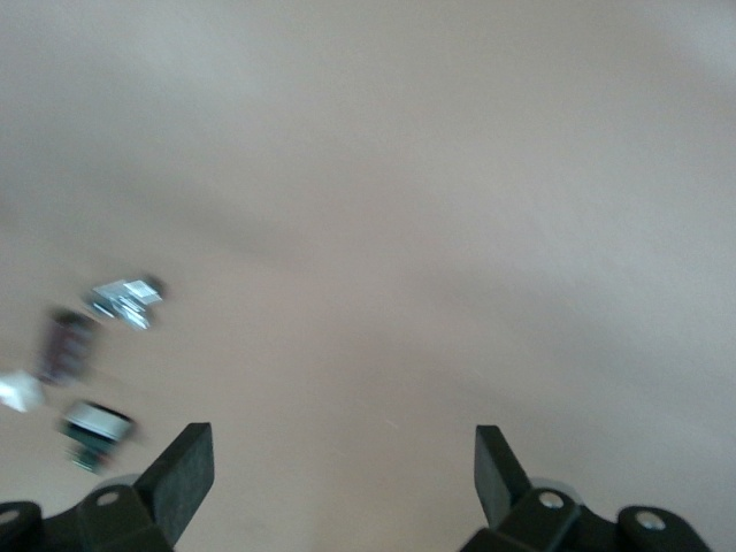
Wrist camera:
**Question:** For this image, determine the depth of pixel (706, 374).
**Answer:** 0.421 meters

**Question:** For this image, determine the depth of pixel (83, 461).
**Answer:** 0.422 meters

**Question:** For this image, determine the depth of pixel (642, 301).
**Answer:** 0.404 meters

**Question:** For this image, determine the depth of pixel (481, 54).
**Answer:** 0.356 meters

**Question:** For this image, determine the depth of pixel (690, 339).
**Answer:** 0.413 meters

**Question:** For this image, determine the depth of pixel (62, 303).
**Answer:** 0.400 meters

